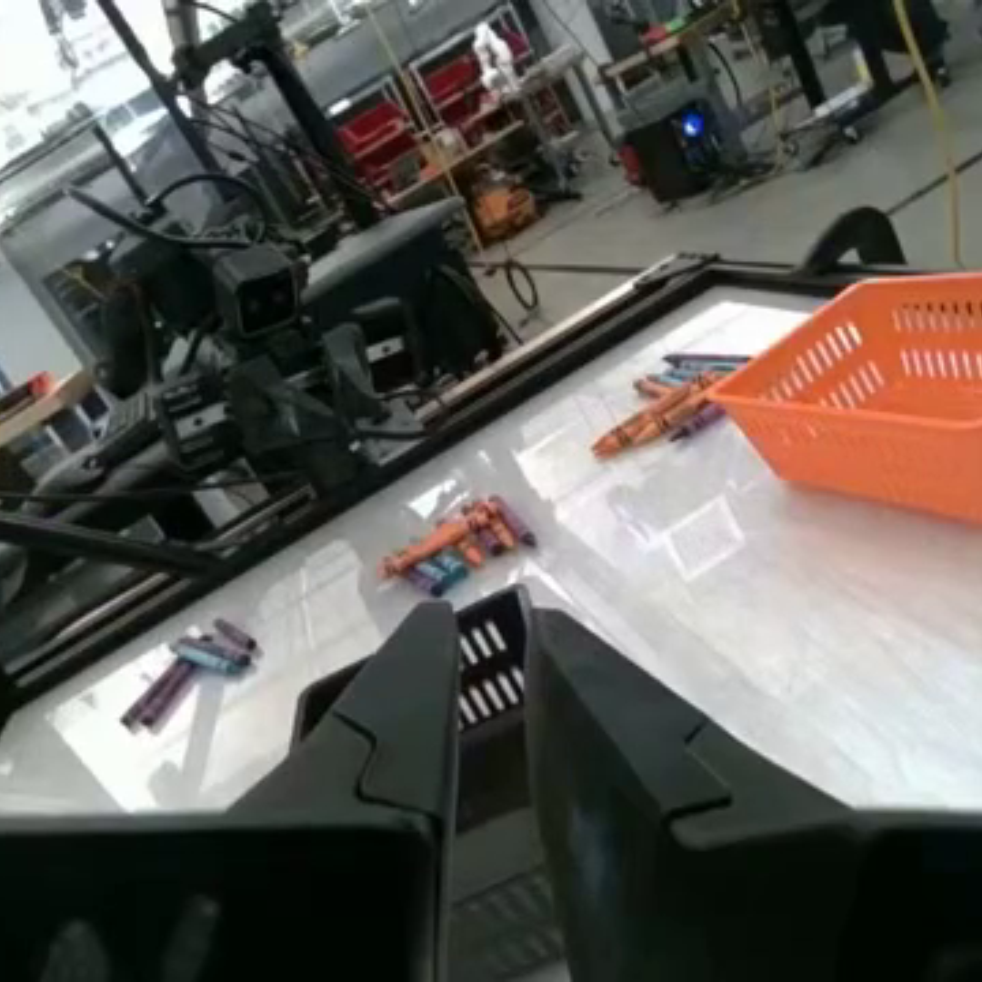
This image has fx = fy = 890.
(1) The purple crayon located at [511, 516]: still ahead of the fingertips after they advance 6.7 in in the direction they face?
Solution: Yep
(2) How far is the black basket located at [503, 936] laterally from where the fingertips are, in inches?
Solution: right by 0.8
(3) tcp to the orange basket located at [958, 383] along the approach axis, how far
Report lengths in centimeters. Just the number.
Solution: 30.7
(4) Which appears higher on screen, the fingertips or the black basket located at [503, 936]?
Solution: The fingertips
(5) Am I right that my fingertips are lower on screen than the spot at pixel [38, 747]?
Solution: Nope
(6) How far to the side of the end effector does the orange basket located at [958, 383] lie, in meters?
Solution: right by 0.249
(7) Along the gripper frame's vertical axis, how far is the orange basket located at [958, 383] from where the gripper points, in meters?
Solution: down by 0.039
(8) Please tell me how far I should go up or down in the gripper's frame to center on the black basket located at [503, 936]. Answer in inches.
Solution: down by 6.8
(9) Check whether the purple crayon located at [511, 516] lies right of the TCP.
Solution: Yep
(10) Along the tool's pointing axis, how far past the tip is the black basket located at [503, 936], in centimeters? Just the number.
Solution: 11.6
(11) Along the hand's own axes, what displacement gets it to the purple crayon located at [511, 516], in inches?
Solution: right by 2.1, down by 5.7 and forward by 15.9
